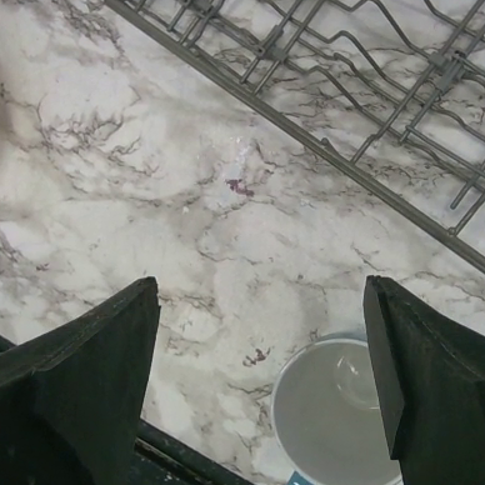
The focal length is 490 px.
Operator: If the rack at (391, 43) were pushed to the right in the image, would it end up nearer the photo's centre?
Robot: No.
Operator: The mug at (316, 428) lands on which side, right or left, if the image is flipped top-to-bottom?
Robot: Right.
